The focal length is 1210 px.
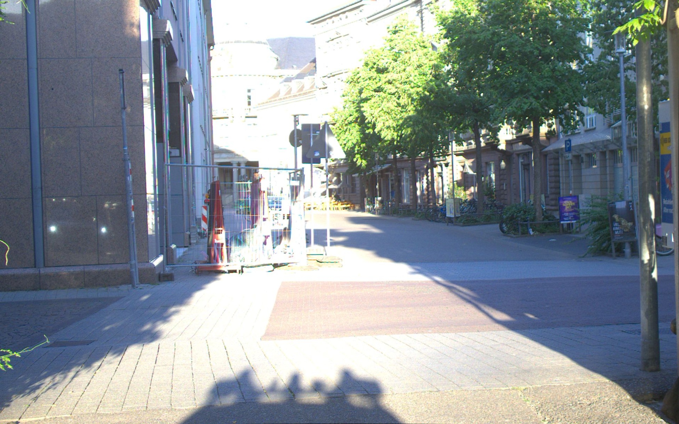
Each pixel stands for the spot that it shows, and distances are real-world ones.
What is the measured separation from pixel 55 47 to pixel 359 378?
12.7 m

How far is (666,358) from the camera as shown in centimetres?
875

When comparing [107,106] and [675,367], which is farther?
[107,106]

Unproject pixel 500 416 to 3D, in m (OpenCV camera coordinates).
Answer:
(1.02, 1.29, 7.56)

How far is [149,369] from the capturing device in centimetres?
1043

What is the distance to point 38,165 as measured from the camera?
20.3m

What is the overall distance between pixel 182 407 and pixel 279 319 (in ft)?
21.1

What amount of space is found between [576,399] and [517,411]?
1.65 ft

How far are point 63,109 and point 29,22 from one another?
153cm

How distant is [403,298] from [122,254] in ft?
19.0

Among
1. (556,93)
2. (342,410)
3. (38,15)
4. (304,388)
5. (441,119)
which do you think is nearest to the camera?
(342,410)

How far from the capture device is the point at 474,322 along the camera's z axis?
13692 millimetres

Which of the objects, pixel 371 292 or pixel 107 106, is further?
pixel 107 106

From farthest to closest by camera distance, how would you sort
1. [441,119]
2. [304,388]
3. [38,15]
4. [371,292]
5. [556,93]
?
[441,119] → [556,93] → [38,15] → [371,292] → [304,388]

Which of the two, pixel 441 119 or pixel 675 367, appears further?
pixel 441 119

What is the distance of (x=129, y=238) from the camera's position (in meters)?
20.6

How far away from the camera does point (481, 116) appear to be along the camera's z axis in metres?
54.6

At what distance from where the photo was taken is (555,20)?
40407 mm

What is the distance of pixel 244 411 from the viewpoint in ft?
25.9

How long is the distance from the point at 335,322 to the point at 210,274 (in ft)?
28.3

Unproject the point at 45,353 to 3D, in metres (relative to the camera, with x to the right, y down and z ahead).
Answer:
(-3.01, 1.49, 12.47)

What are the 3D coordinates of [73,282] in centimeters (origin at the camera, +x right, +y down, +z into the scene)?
(-443, 125, 2032)

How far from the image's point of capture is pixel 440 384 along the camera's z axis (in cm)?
853
